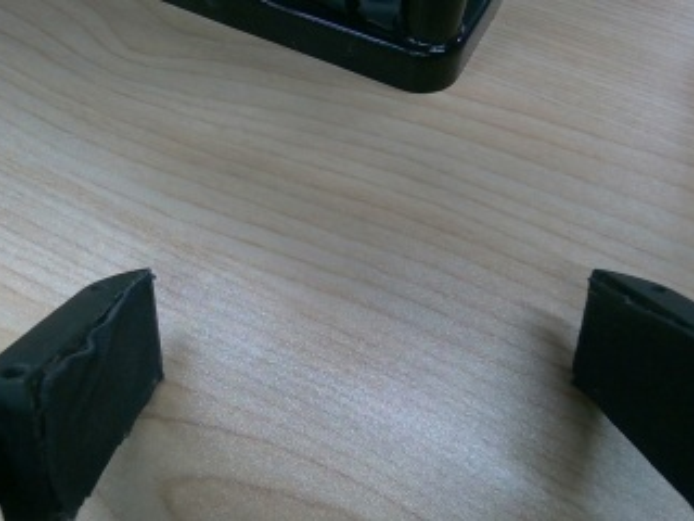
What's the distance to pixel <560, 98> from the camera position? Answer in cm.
13.8
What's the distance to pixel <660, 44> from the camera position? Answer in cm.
15.1
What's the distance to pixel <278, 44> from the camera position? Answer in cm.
14.4
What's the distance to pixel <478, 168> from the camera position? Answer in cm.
12.4
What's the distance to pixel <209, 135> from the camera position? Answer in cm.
12.6
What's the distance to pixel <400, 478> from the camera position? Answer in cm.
8.7
